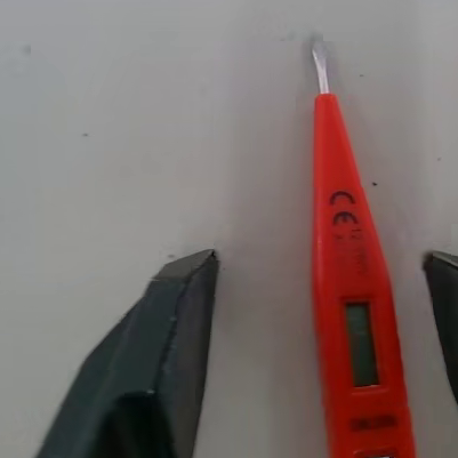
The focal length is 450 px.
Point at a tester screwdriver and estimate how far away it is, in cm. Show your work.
Pixel: (354, 311)
Opposite edges: (313, 273), (385, 265)
Size in pixels = √((385 − 313)² + (273 − 265)²) = 72 px
True size ≈ 1.5 cm
Depth = focal length × true size / size in pixels = 450 × 1.5 / 72 = 9.4 cm
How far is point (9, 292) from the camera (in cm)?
9.7
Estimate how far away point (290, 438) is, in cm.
9.4
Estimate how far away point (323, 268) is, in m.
0.096
